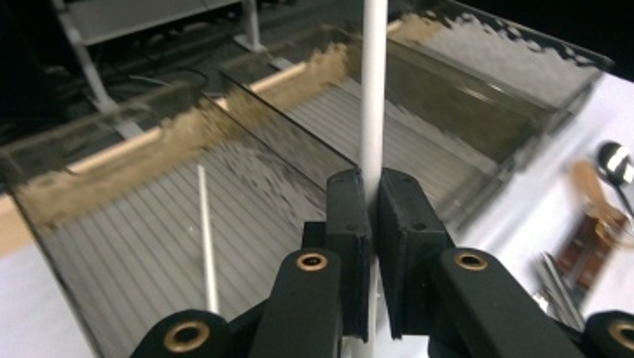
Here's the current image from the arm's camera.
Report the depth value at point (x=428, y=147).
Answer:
0.399 meters
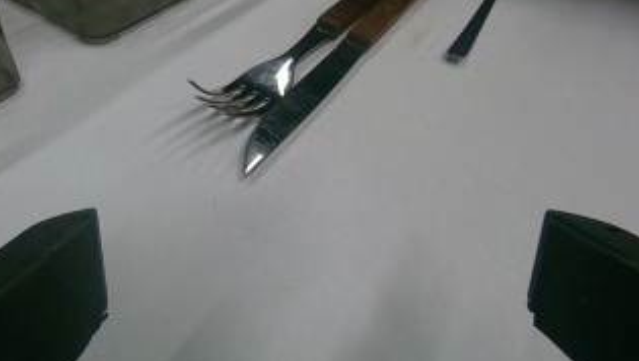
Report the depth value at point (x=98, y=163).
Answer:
0.155 meters
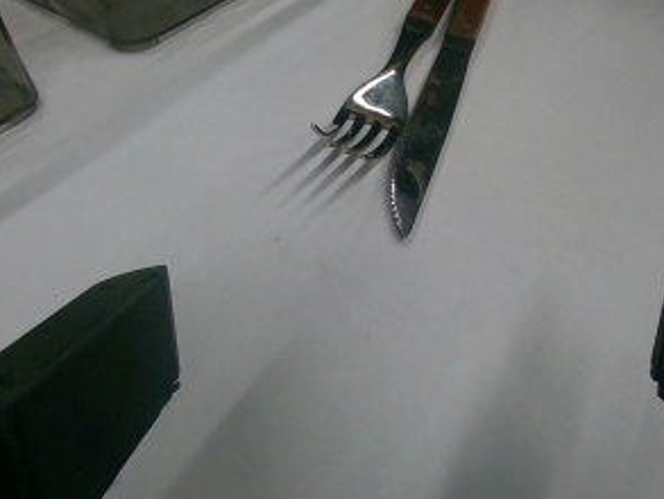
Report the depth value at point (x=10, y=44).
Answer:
0.157 meters
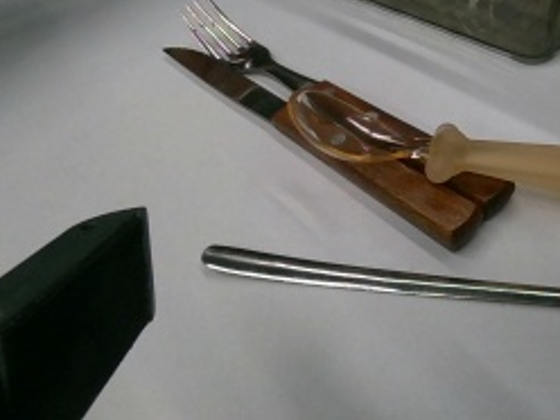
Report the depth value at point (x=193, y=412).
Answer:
0.143 meters
